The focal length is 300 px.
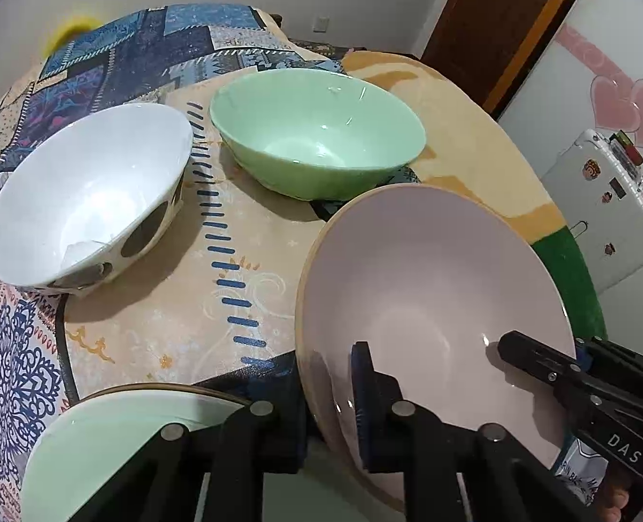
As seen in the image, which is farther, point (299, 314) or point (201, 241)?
point (201, 241)

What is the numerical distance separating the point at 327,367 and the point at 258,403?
3.2 centimetres

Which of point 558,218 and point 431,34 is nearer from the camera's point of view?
point 558,218

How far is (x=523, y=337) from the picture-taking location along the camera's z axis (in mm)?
129

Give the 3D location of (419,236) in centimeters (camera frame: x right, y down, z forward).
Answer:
(5.2, -1.4, 15.3)

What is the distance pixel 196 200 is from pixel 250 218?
0.04 meters

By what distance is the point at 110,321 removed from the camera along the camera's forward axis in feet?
0.39

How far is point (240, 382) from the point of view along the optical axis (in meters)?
0.12

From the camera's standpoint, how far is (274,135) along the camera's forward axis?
0.711 feet

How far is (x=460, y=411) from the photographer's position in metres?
0.13

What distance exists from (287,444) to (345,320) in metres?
0.07

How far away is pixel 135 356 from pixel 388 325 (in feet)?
0.42

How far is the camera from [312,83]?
0.708ft

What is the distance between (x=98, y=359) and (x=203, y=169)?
0.14 m

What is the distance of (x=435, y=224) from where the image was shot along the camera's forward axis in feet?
0.50

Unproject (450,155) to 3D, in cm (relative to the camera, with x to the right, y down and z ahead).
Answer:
(11.1, -9.4, 22.8)

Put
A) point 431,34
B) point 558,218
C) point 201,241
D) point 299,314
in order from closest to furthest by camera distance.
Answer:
point 299,314
point 201,241
point 558,218
point 431,34

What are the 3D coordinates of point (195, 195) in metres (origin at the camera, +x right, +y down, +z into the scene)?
(-0.078, -0.042, 0.170)

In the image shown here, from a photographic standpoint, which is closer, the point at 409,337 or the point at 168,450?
the point at 168,450

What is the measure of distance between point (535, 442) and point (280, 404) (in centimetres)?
13.1

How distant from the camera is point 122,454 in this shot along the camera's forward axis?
0.08m

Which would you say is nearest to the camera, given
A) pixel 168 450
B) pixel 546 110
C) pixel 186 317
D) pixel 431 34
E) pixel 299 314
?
pixel 168 450

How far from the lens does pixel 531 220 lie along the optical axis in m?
0.21
